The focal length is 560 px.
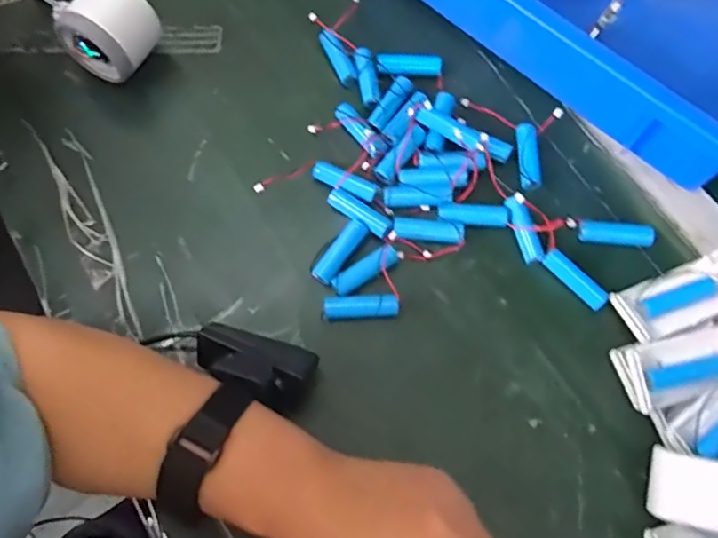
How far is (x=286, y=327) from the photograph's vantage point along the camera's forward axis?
0.380 meters

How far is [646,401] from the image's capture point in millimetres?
342

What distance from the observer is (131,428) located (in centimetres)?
32.2

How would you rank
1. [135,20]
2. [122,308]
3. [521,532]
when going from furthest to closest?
[135,20], [122,308], [521,532]

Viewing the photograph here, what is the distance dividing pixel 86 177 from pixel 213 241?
4.33 inches

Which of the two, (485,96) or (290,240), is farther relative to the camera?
(485,96)

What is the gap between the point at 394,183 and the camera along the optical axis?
40.9 cm

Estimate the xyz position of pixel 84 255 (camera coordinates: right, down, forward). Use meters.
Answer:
(-0.191, -0.010, 0.394)

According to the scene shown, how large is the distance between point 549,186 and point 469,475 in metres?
0.218

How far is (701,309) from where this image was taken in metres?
0.371

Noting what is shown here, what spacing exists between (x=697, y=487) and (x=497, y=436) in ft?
0.372

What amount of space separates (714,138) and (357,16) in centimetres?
28.5

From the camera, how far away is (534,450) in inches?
13.94

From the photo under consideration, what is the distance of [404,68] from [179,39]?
0.609 feet

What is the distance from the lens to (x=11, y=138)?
433mm

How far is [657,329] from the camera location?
0.366m

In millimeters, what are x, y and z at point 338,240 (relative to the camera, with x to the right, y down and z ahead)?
(-15, -20, 394)

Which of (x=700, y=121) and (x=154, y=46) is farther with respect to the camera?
(x=154, y=46)

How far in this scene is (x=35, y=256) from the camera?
15.61 inches

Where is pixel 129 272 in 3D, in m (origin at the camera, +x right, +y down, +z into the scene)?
(-0.160, 0.002, 0.393)

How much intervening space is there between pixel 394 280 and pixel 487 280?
0.065 m

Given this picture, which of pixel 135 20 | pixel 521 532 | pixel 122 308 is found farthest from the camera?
pixel 135 20

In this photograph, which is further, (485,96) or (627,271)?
(485,96)
